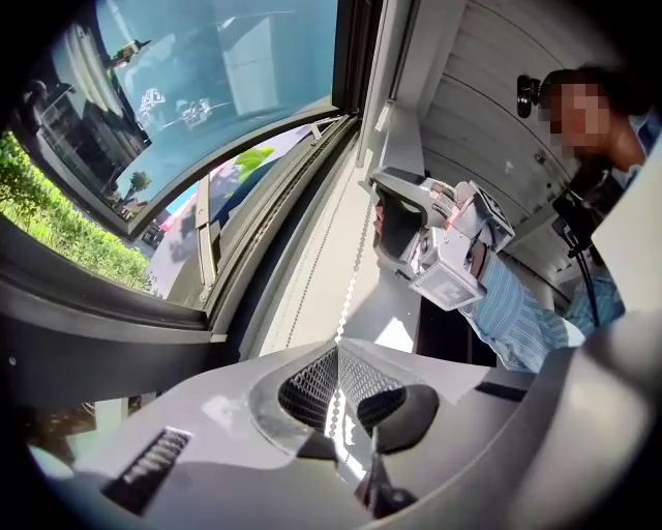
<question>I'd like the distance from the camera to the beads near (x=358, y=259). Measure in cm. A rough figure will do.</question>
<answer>about 28 centimeters</answer>
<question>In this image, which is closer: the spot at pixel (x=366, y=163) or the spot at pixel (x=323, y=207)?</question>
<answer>the spot at pixel (x=323, y=207)</answer>
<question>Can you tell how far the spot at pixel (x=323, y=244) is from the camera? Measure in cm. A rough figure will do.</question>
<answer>about 29 centimeters</answer>
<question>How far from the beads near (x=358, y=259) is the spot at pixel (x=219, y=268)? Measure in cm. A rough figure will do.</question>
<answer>about 23 centimeters</answer>
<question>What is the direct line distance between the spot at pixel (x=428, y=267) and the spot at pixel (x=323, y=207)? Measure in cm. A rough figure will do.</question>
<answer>about 25 centimeters</answer>
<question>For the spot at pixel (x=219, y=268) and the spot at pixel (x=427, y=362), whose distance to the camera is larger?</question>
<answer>the spot at pixel (x=219, y=268)</answer>
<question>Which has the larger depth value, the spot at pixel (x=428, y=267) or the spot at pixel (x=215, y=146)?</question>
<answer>the spot at pixel (x=215, y=146)</answer>
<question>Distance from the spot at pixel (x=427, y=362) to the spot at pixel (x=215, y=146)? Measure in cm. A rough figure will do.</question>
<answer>about 54 centimeters</answer>
